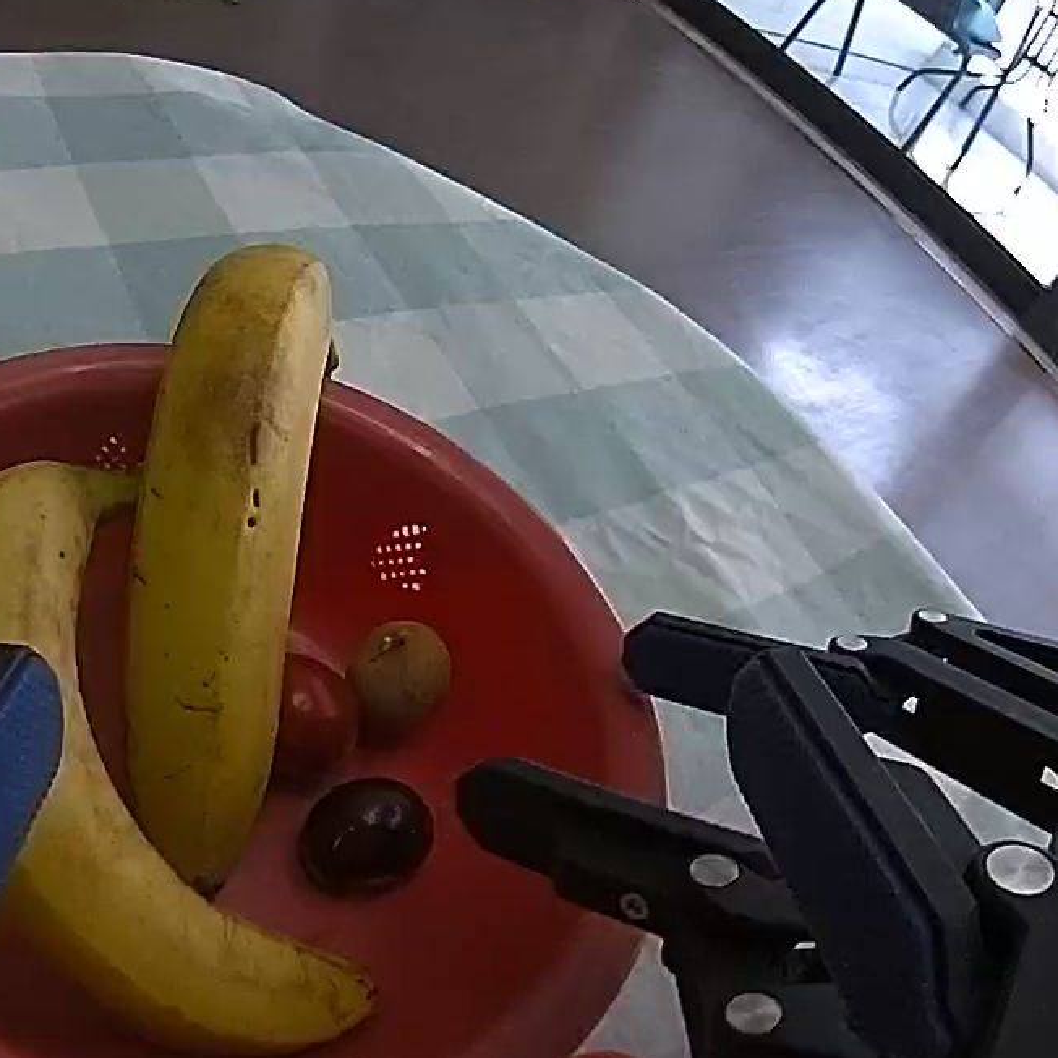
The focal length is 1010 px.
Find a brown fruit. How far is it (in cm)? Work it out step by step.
Location: (401, 669)
Edges: (389, 624), (414, 730)
Apparent size = sqrt((414 - 389)**2 + (730 - 624)**2) = 109 px
Actual size ~ 2.9 cm
Depth = focal length * actual size / apparent size = 1010 * 2.9 / 109 = 26.9 cm
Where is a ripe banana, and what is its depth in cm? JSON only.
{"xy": [94, 896], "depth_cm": 16.2}
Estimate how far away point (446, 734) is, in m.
0.25
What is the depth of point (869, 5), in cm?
238.1
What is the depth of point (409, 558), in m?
0.27
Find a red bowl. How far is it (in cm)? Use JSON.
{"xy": [490, 976], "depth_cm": 18.1}
